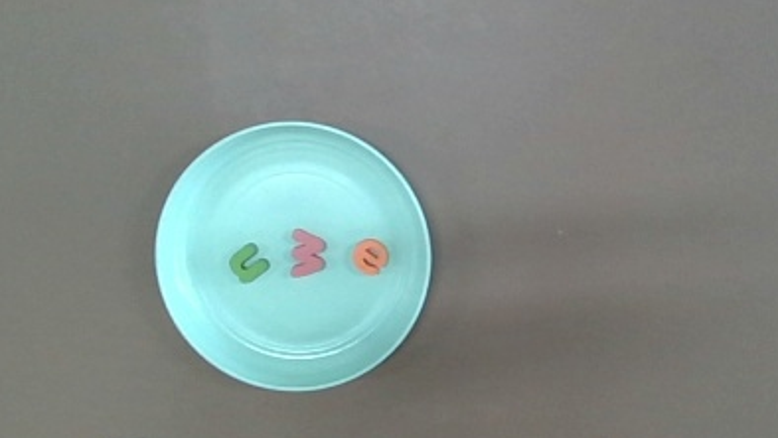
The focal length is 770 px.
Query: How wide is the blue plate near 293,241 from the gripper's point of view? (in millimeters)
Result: Around 197 millimeters.
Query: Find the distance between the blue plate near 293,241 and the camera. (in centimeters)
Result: Around 57 centimeters.
